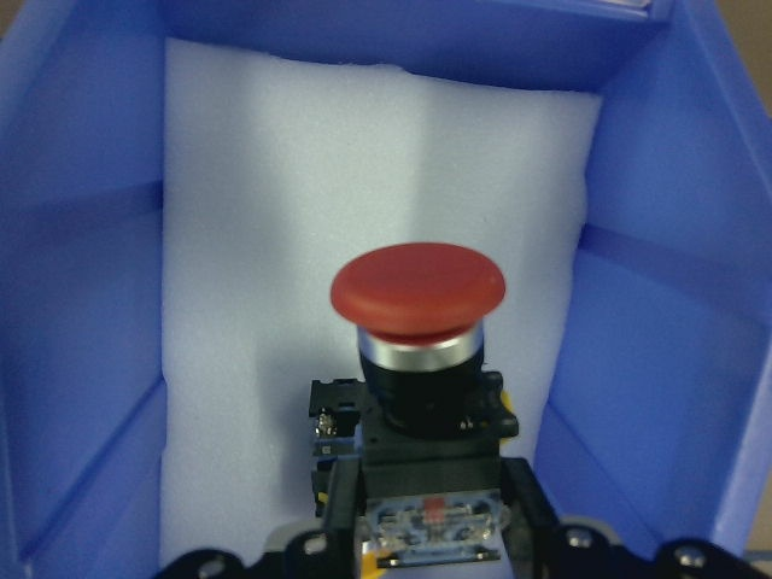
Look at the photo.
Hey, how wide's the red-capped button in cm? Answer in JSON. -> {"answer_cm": 4.5}
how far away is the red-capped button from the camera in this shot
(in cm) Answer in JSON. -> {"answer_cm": 13.5}
